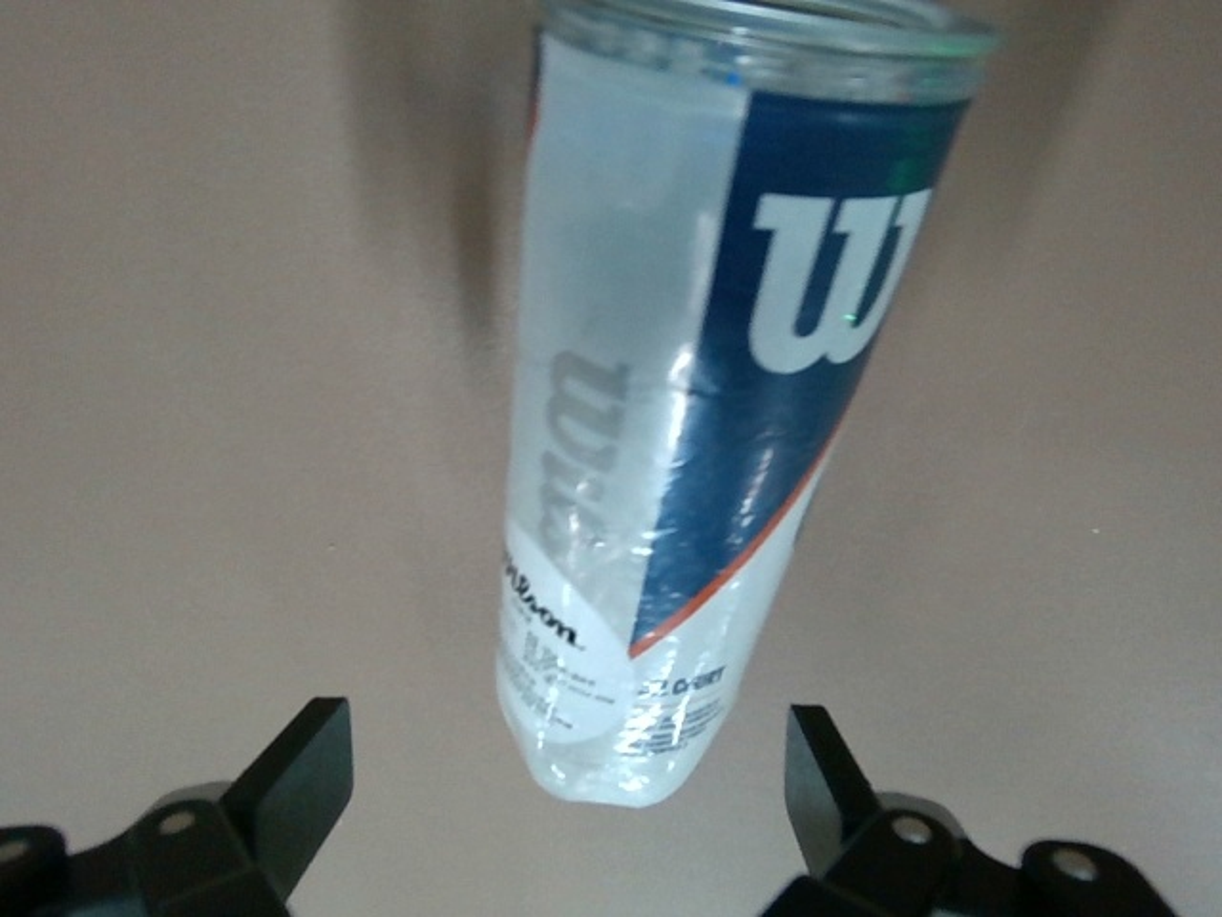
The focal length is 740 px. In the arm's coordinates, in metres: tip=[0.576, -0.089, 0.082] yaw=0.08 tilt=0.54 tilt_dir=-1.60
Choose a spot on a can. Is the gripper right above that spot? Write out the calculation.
Can: at (736, 157)
Going straight down, the gripper lands at: (579, 671)
Offset right in the image ≈ 0.029 m
Offset up in the image ≈ 0.120 m
Image right, in the arm's axes = (cos(yaw), sin(yaw)) = (cos(0.08), sin(0.08)) = (0.997, 0.080)
Image up, in the arm's axes = (-sin(yaw), cos(yaw)) = (-0.080, 0.997)
Move = offset right * image right + offset up * image up = 0.029 * (0.997, 0.080) + 0.120 * (-0.080, 0.997) = (0.019, 0.122) m
Goal = tip + move = (0.576, -0.089) + (0.019, 0.122) = (0.595, 0.033) m
Distance to move = sqrt(0.019^2 + 0.122^2) = 0.123 m
Lined up (within 0.02 m)? 0.123 >= 0.02, so no
